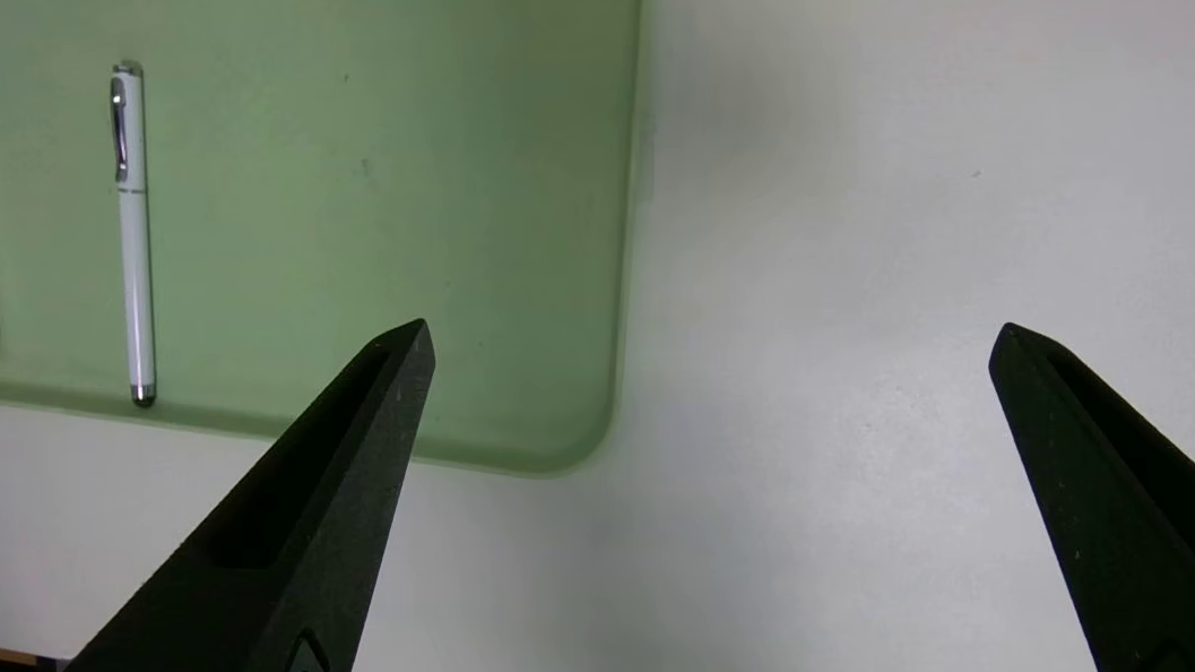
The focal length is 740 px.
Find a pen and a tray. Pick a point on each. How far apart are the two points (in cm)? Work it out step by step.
Pen: pixel (124, 71), depth ~ 28.5 cm
Tray: pixel (391, 105), depth ~ 28.3 cm
Offset in the image plane ~ 10.6 cm
Depth offset = 28.5 - 28.3 = 0.2 cm
Distance = sqrt(offset in the image plane**2 + depth offset**2) = sqrt(10.6**2 + 0.2**2) = 10.6 cm
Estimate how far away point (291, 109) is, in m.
0.288
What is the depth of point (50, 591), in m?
0.346
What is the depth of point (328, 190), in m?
0.292
